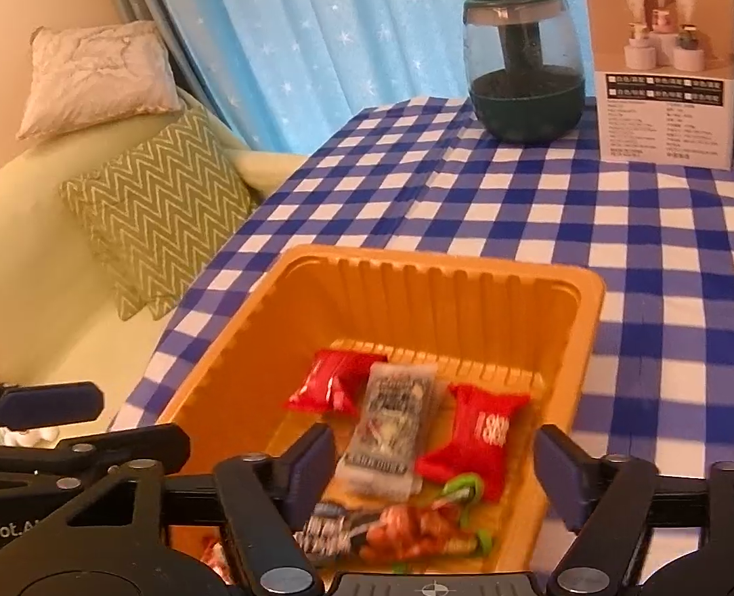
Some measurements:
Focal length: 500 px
1. How far is the point at (468,499) from me, looking through this camera? Answer in inches. Number only.
9.1
2. I need to know: is the point at (481,594) nearer the camera than the point at (206,185) is? (Y/N)
Y
3. quick check: the point at (87,254) or the point at (712,306) closer to cam?
point at (712,306)
4. The point at (501,348) — depth? Answer in inches. Number only.
11.7
5. Along the viewing direction, how far away is the point at (724,28)? Answer in inches. Number only.
11.6
6. Give me the direct distance from the point at (724,28) to the point at (501,348). Answer in inches. Number only.
12.9
7. In the actual world, the point at (87,254) is how far from the point at (206,185)? Answer in inches. Number only.
14.0
